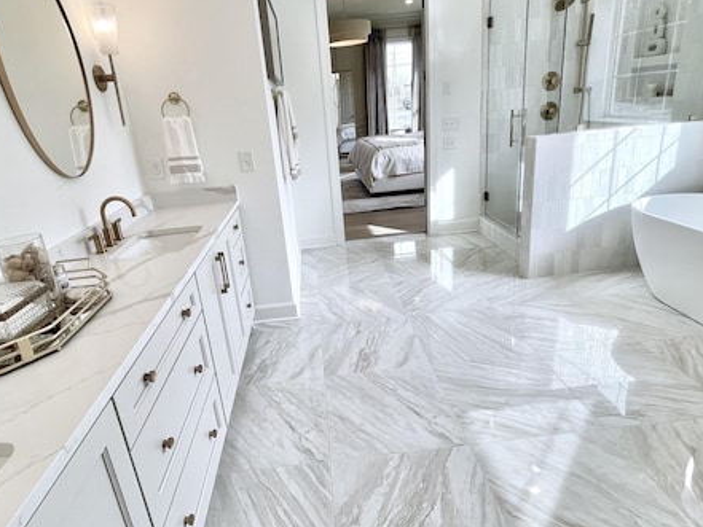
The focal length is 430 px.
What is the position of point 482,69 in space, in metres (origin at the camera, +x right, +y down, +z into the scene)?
(1.20, -1.81, 4.01)

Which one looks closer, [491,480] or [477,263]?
[491,480]

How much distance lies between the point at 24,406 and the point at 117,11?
224 cm

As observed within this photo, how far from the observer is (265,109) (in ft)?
8.01

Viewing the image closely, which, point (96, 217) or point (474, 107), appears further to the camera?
point (474, 107)

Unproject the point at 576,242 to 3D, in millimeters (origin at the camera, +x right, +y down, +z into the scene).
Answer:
(1659, -161, 3284)

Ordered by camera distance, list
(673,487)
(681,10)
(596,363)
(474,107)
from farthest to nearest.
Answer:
(474,107) > (681,10) > (596,363) > (673,487)

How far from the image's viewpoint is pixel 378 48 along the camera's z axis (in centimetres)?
853

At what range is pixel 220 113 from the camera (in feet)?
7.97

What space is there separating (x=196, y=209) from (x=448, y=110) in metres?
2.68

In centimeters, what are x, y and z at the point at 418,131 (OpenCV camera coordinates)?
(135, -274, 889)

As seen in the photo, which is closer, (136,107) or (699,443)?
(699,443)

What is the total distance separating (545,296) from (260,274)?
195 centimetres

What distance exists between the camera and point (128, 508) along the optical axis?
3.07 ft

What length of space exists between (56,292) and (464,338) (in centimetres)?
208

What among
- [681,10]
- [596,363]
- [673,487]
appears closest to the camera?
[673,487]

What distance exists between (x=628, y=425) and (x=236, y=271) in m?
1.95

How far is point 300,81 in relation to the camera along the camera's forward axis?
12.7ft

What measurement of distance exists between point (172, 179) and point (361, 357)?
1.49 meters

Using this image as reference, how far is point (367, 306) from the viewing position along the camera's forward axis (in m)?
3.07

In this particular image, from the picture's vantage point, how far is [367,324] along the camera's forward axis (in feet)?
9.31

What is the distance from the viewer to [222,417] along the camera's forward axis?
5.79ft

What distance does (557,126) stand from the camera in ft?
12.0
